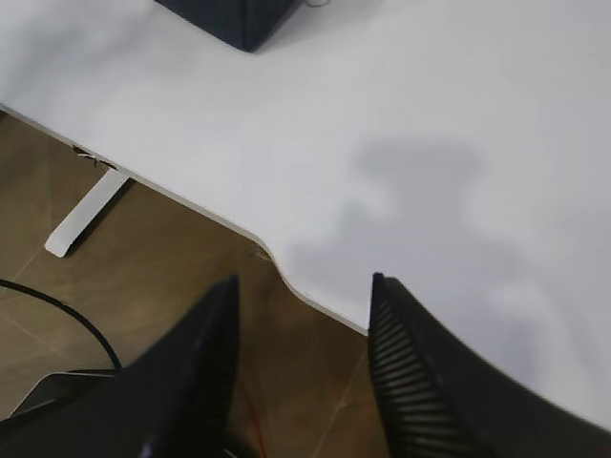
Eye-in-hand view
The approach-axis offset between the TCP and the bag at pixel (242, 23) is 367 mm.
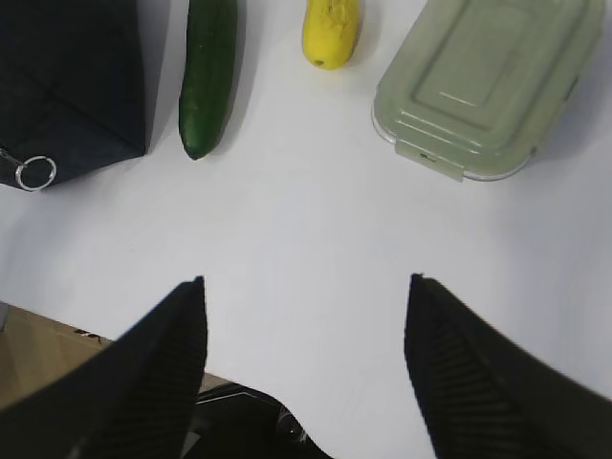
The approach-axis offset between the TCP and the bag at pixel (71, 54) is 254 mm.
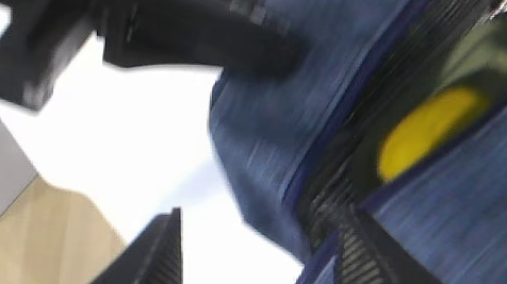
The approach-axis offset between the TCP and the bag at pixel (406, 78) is 113 mm.
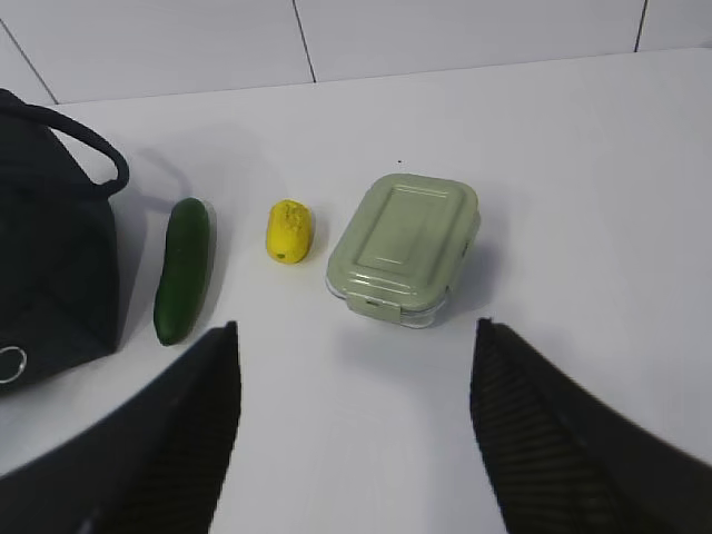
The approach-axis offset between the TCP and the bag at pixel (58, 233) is 311 mm.
